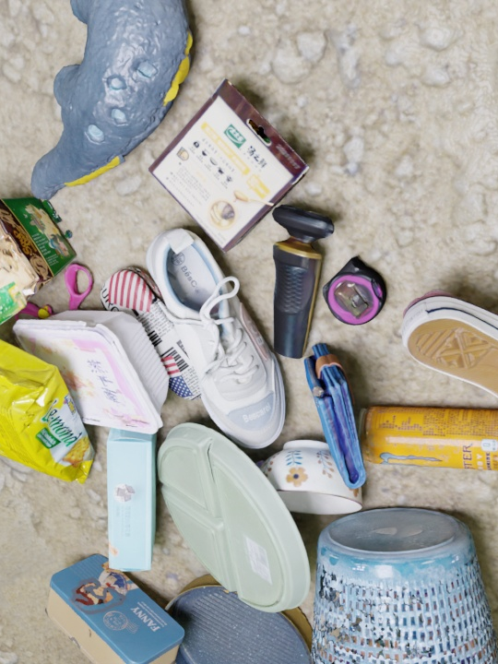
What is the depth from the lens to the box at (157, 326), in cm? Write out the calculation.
Edge pixels: (107, 280), (199, 395)
Physical size parallel to the image plane ~ 15.9 cm
Size in the image = sqrt((199 - 107)**2 + (395 - 280)**2) = 147 px
Focal length ~ 850 px
Distance = focal length * physical size / size in the image = 850 * 15.9 / 147 = 91.9 cm
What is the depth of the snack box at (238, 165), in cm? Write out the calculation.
Edge pixels: (183, 209), (270, 123)
Physical size parallel to the image plane ~ 11.6 cm
Size in the image = sqrt((270 - 183)**2 + (209 - 123)**2) = 122 px
Distance = focal length * physical size / size in the image = 850 * 11.6 / 122 = 80.8 cm
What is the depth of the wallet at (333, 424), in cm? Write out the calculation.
Edge pixels: (315, 344), (361, 486)
Physical size parallel to the image plane ~ 14.4 cm
Size in the image = sqrt((361 - 315)**2 + (486 - 344)**2) = 149 px
Distance = focal length * physical size / size in the image = 850 * 14.4 / 149 = 82.1 cm
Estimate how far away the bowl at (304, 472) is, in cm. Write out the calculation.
Edge pixels: (289, 441), (346, 514)
Physical size parallel to the image plane ~ 9.7 cm
Size in the image = sqrt((346 - 289)**2 + (514 - 441)**2) = 93 px
Distance = focal length * physical size / size in the image = 850 * 9.7 / 93 = 88.7 cm
